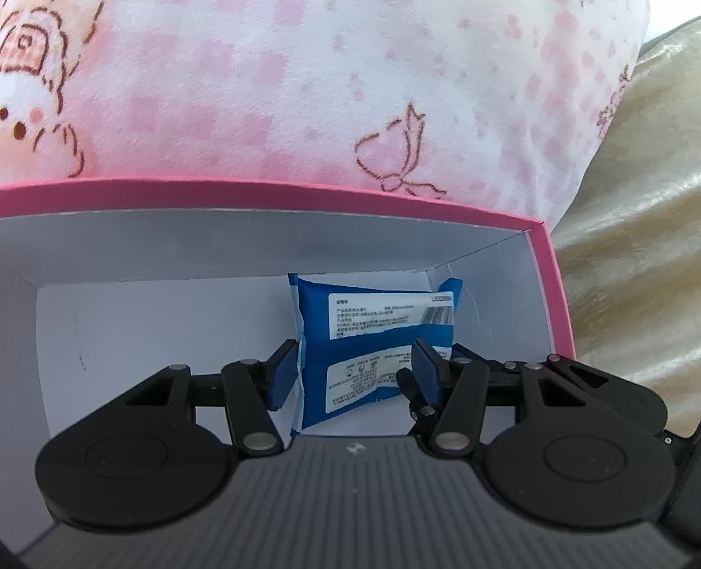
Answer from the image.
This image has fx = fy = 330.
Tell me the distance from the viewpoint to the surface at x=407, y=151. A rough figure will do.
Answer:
About 17cm.
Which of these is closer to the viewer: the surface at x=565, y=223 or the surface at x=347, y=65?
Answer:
The surface at x=347, y=65.
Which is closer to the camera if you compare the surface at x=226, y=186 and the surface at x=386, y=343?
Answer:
The surface at x=226, y=186.
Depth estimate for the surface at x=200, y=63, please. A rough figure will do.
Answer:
About 11cm.
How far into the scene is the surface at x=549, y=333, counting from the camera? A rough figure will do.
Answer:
About 17cm.
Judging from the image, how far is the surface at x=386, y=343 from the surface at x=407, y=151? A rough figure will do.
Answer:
About 10cm.
